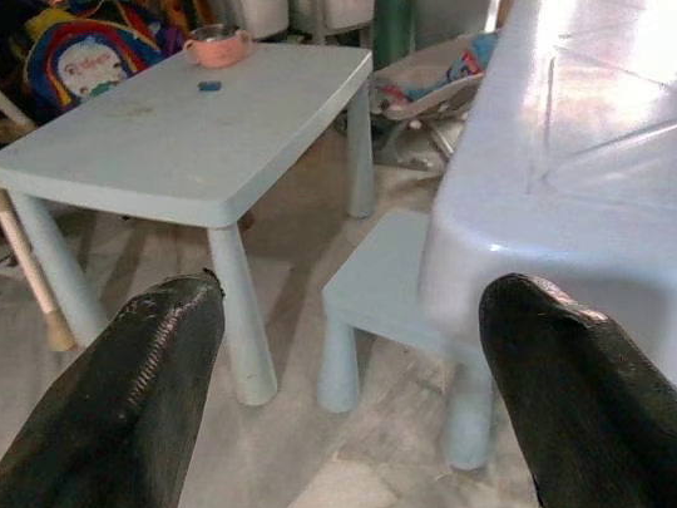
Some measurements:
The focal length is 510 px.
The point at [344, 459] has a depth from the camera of 0.86 m.
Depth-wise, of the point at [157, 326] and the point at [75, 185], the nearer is the point at [157, 326].
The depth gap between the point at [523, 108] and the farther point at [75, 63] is 0.99 m.
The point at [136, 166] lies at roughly 0.82 m from the camera.
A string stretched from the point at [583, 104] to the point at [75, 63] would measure 1.31 m.
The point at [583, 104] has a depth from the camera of 0.23 m.
